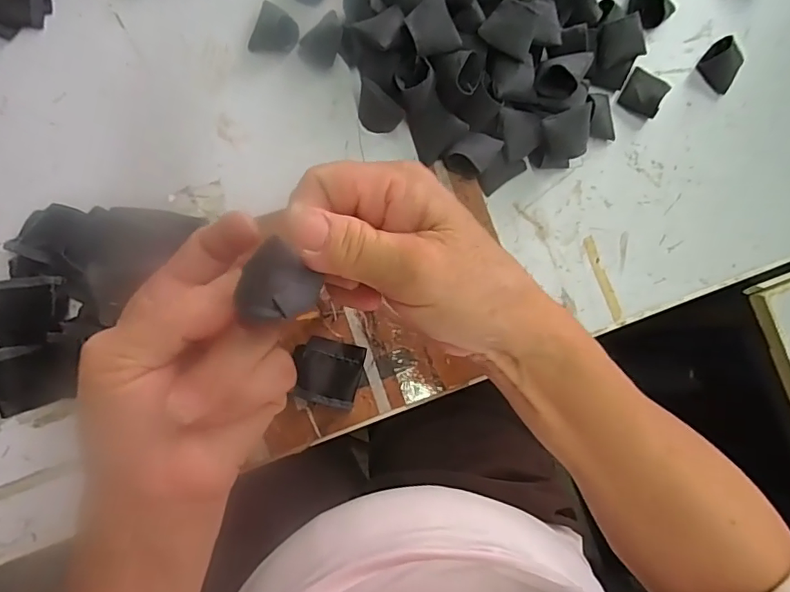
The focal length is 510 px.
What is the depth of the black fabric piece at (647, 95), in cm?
44.9
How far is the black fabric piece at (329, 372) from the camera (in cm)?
38.8
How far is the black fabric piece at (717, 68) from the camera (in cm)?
45.8
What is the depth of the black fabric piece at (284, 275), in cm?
17.7
